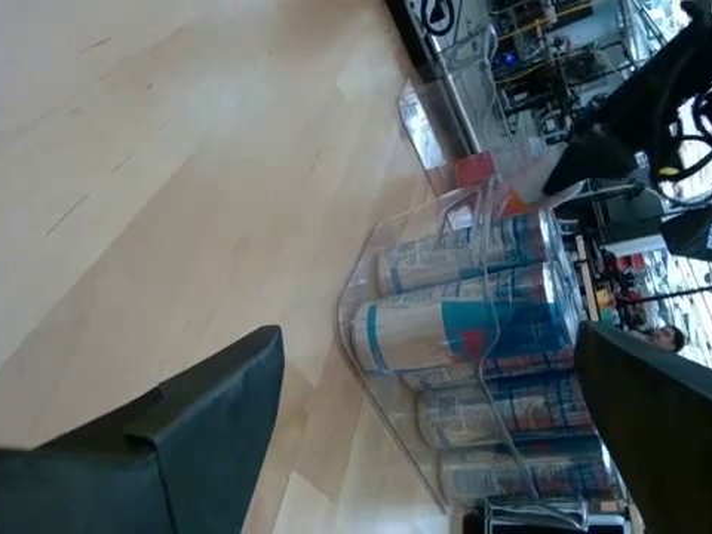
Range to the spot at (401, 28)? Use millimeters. 601 mm
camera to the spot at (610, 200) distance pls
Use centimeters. 333.3 cm
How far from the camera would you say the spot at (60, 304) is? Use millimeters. 170 mm
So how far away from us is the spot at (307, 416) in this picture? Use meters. 0.272 m
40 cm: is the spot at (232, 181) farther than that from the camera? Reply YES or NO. NO
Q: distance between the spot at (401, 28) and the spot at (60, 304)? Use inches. 21.9 in
